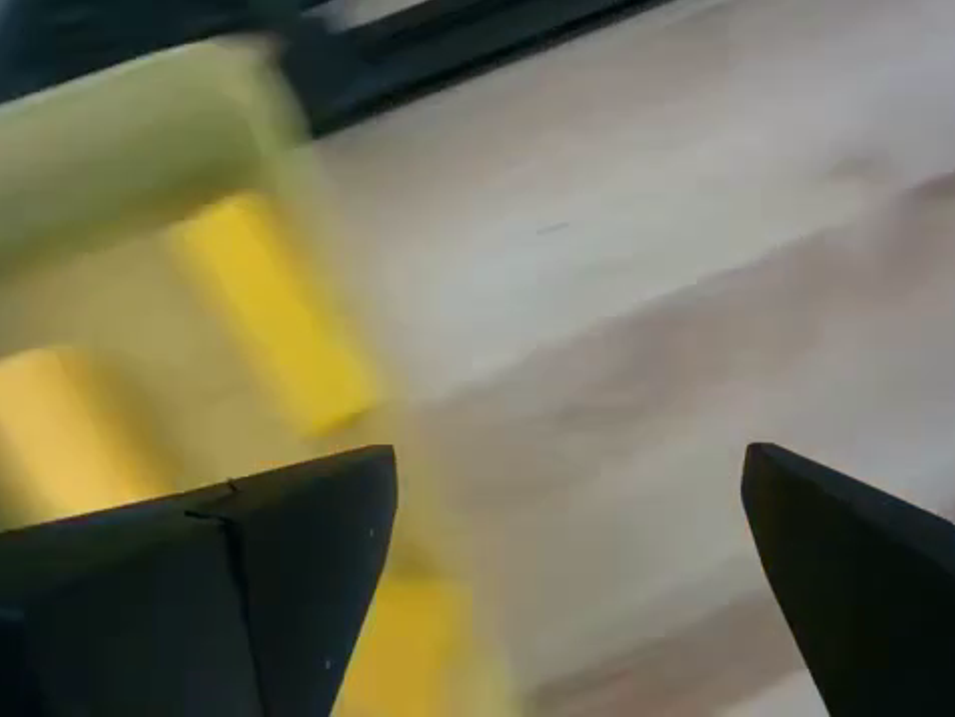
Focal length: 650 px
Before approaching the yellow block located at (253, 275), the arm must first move 0.088 m left and 0.014 m up.
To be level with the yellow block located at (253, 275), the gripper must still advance 0.095 m.
